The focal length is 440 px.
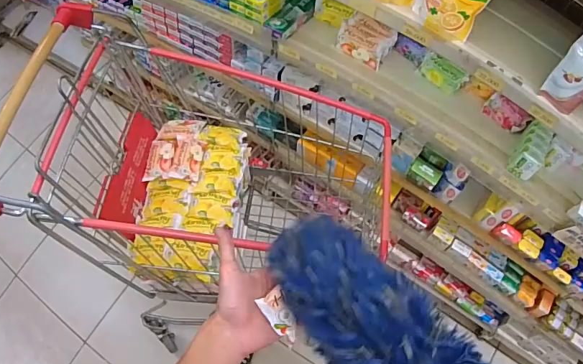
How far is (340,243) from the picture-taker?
0.445 metres

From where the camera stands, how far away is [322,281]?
0.416 m

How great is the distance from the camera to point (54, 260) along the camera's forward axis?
1.267m

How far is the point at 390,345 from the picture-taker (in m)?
0.387

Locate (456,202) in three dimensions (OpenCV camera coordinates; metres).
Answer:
(0.378, 0.041, 0.973)

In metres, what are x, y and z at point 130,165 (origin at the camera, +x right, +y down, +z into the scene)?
(-0.308, -0.039, 0.815)

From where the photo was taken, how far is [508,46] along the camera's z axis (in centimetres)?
66.5

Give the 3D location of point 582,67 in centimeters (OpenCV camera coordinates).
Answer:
(42.7, -19.1, 54.5)

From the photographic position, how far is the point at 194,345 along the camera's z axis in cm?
41.3

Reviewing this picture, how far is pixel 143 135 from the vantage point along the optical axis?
0.853 metres

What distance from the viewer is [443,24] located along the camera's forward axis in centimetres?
64.2

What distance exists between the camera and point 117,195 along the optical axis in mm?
771
